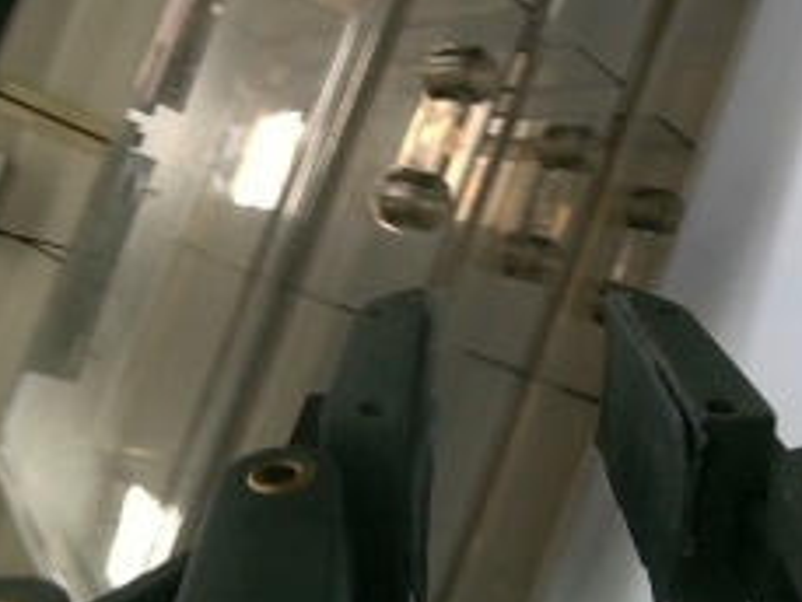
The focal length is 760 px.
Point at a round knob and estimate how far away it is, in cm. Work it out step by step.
Pixel: (411, 201)
Edge pixels: (415, 169), (415, 229)
Apparent size = 229 − 169 = 60 px
Physical size ≈ 1.1 cm
Distance from the camera = focal length × physical size / apparent size = 760 × 1.1 / 60 = 13.9 cm
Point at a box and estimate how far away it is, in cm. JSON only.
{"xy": [281, 236], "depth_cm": 13.7}
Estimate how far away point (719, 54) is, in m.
0.20
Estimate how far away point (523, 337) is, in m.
0.17
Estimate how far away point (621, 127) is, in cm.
17.7
